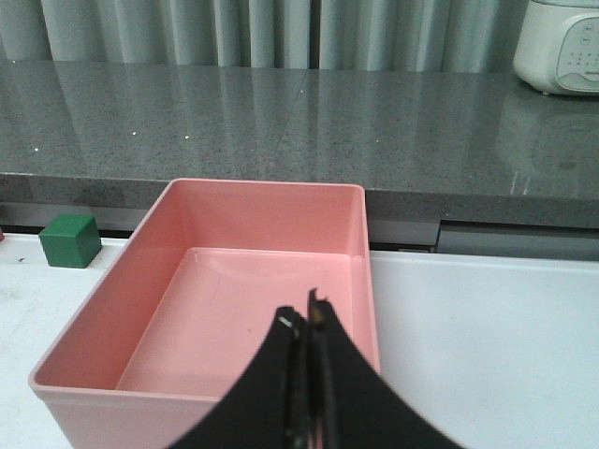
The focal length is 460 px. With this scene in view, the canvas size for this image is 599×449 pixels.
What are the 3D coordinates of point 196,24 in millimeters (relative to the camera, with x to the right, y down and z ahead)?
(-245, -460, 1131)

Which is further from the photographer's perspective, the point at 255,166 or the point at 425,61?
the point at 425,61

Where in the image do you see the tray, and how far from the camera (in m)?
(244, 310), 0.515 m

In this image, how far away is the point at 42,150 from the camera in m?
0.677

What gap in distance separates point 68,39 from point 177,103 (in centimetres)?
49.6

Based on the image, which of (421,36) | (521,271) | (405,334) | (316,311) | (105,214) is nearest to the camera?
(316,311)

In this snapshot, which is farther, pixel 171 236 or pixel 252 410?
pixel 171 236

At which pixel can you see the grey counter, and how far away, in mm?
(282, 112), 842 mm

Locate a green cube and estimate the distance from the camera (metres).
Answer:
(70,239), 0.567 metres

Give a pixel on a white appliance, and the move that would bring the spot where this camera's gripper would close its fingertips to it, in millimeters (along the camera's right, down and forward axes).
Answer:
(561, 42), offset (477, -343, 728)

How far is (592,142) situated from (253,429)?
81.4 cm

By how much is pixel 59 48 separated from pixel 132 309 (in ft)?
3.206

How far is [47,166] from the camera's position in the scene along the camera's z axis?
2.074 ft

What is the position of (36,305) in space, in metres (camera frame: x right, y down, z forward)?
(-0.298, 0.105, 0.531)

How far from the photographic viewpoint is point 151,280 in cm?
50.2

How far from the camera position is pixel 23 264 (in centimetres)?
59.9

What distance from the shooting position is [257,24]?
1.105m

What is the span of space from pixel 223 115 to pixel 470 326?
1.779ft

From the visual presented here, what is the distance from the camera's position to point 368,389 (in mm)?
76

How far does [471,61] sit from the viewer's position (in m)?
1.108

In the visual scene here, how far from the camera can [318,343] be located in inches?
3.62
